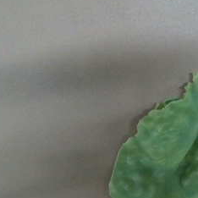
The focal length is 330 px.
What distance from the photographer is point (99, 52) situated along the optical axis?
0.25 meters

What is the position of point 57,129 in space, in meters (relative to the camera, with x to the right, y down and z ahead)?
(-0.031, 0.024, 0.269)

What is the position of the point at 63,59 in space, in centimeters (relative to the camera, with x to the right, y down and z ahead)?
(-2.6, -2.9, 25.7)

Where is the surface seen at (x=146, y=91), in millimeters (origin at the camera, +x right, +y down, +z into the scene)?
(36, -6, 246)

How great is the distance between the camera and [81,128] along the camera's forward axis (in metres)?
0.27

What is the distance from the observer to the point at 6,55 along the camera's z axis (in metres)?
0.27

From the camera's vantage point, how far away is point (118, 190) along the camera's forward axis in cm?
26.7

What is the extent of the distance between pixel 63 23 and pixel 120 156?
0.357 feet

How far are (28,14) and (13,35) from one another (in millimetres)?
19

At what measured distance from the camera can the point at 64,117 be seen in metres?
0.27

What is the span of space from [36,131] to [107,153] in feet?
0.19

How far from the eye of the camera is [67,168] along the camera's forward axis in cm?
27.5

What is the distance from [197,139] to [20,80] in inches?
5.64

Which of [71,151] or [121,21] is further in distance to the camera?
[71,151]

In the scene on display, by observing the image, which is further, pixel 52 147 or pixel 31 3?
pixel 52 147

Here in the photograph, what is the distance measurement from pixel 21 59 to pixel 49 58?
0.02 m

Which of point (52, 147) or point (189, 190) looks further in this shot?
point (52, 147)

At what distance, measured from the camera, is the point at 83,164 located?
0.27 m

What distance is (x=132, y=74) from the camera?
24.6 cm

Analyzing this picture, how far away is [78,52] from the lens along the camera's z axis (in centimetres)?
25.3
